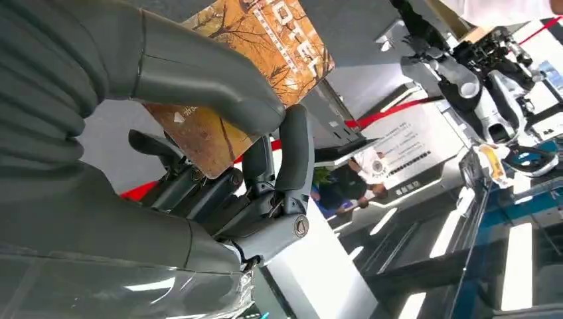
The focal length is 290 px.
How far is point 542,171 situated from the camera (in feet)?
5.595

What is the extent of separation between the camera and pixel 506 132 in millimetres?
1557

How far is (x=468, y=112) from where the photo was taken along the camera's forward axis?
1666 mm

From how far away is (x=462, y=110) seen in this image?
1.702 m

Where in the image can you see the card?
(271,52)

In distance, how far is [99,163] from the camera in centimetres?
223.8

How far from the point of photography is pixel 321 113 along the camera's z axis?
142.2cm
